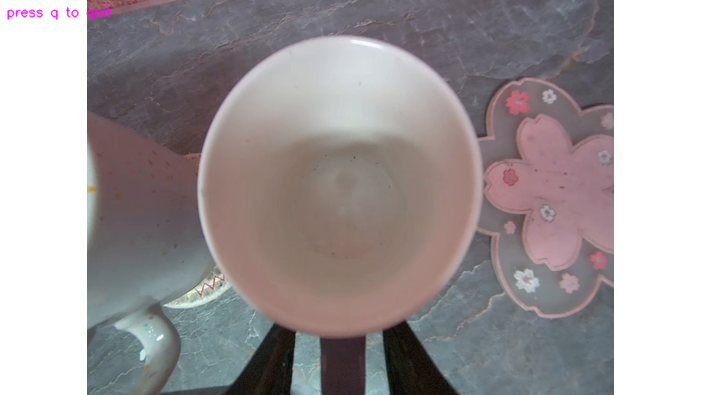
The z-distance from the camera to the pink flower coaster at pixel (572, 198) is 15.2 centimetres.
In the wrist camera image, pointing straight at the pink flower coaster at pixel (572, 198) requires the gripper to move up.
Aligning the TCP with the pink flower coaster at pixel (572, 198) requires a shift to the right.
